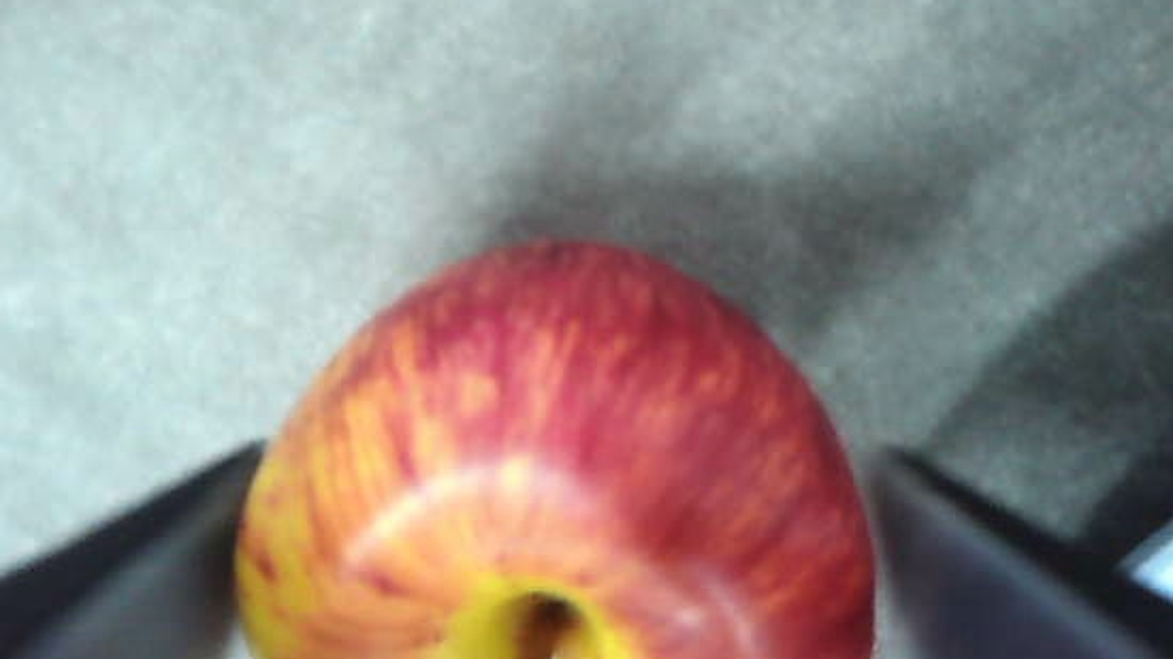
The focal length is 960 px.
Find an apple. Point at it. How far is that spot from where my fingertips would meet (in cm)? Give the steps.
Where the fingertips would meet: pixel (579, 464), depth: about 13.4 cm
Apple: pixel (553, 517), depth: about 8.9 cm
Ahead = object depth - fingertip depth = 8.9 - 13.4 = -4.5 cm
Right of the fingertips: about -0.2 cm
Down from the fingertips: about -0.4 cm
Straight-line distance = sqrt(ahead^2 + right^2 + down^2) = sqrt((-4.5)^2 + (-0.2)^2 + (-0.4)^2) = 4.5 cm
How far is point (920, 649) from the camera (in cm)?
11.7
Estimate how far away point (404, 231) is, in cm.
15.3
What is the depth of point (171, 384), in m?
0.16
